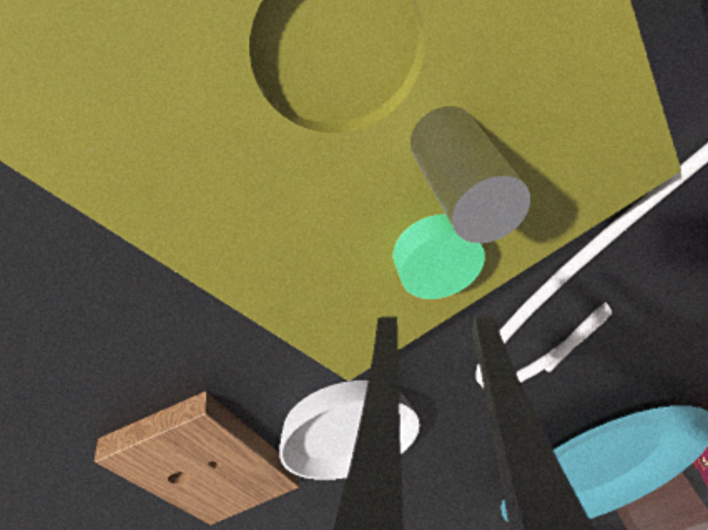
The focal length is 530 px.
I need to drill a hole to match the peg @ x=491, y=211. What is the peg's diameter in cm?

2.4 cm

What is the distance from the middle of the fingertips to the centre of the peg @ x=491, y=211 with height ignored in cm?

3.1 cm

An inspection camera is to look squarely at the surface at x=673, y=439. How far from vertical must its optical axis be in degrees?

21 degrees

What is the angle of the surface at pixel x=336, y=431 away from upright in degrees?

90 degrees

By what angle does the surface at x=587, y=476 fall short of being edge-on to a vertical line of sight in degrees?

90 degrees

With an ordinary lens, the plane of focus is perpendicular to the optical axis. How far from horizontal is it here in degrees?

44 degrees

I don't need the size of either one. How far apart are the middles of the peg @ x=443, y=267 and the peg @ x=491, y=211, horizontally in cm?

5.1 cm

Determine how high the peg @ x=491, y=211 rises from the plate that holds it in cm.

4.3 cm

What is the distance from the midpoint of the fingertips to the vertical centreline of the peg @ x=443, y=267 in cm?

6.3 cm

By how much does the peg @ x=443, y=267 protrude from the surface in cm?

1.2 cm

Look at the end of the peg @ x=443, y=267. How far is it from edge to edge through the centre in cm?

3.4 cm

